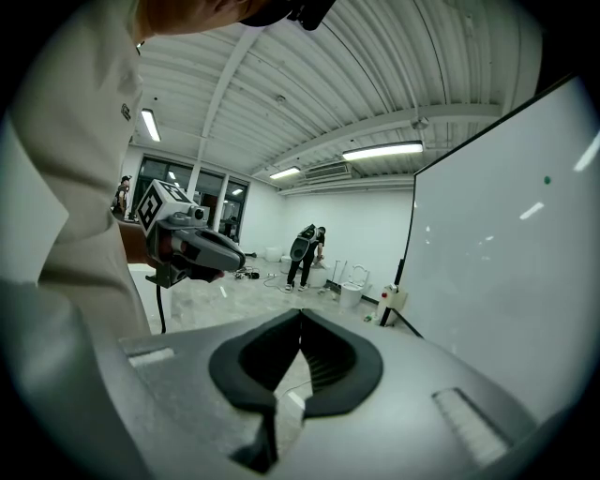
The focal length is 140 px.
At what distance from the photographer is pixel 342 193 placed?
3714 millimetres

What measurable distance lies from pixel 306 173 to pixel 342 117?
1.923 m

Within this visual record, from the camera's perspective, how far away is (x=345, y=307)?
8.041 feet

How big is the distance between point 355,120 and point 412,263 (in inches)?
82.59

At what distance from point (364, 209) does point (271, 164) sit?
2.584 metres

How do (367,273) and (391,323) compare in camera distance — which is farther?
(367,273)

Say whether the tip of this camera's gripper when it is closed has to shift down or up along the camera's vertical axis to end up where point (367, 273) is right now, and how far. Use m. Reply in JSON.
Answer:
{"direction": "down", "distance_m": 0.629}

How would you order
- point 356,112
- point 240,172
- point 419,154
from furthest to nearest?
1. point 240,172
2. point 419,154
3. point 356,112

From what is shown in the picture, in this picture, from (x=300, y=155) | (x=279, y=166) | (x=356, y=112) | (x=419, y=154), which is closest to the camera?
(x=356, y=112)

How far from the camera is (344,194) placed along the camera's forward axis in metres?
3.662

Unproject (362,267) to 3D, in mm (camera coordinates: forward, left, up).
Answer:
(2606, -1188, -579)

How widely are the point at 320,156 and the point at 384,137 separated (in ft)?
4.725

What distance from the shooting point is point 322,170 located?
3133 mm

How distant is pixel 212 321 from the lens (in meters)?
1.372

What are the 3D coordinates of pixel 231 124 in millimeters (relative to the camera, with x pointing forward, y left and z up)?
(2051, 1312, 2125)

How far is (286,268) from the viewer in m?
3.870

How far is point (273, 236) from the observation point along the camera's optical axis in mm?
5302

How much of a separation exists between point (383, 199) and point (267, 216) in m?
3.811

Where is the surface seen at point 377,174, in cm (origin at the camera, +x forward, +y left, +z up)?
(303.9, -184.7, 154.3)

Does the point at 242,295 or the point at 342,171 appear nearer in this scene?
the point at 242,295

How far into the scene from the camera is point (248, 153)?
10.400ft

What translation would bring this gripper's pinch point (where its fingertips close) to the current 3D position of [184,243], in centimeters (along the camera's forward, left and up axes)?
(5.7, 15.6, 4.6)

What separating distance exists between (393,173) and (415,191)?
8.914 ft

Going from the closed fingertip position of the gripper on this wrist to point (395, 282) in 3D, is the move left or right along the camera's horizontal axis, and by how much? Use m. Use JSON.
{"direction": "right", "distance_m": 0.623}

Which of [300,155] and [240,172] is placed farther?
[240,172]

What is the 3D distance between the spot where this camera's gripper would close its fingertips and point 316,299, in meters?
2.764

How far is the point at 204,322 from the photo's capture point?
1.305 metres
